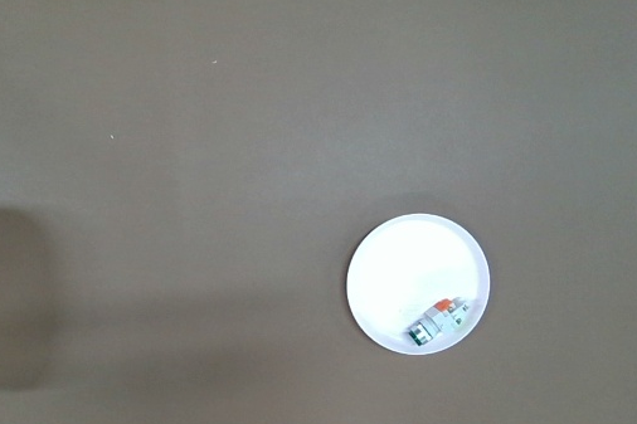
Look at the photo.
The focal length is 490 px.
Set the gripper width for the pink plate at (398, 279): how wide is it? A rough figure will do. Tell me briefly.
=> Approximately 19 cm.
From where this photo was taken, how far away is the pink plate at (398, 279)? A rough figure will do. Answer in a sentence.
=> It's 64 cm away.
